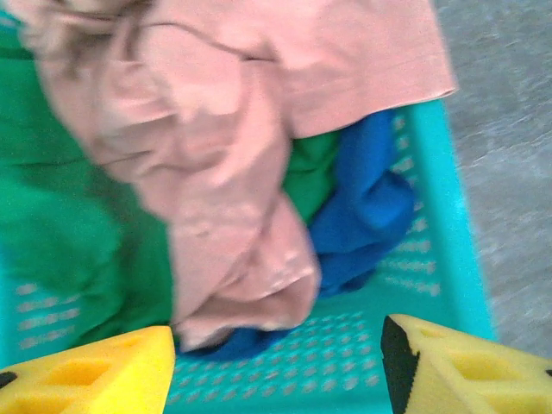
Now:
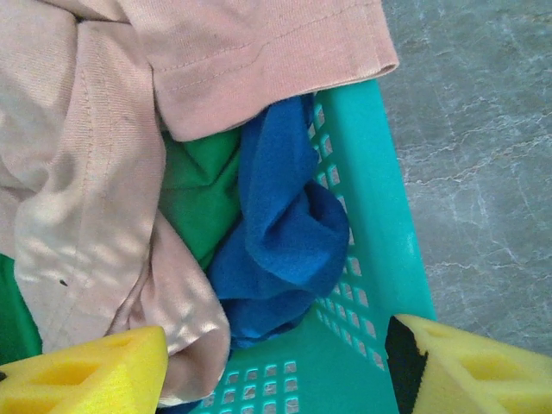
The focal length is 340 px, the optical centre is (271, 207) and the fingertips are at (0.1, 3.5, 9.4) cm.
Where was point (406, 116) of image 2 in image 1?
[484, 98]
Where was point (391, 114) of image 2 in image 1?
[471, 97]
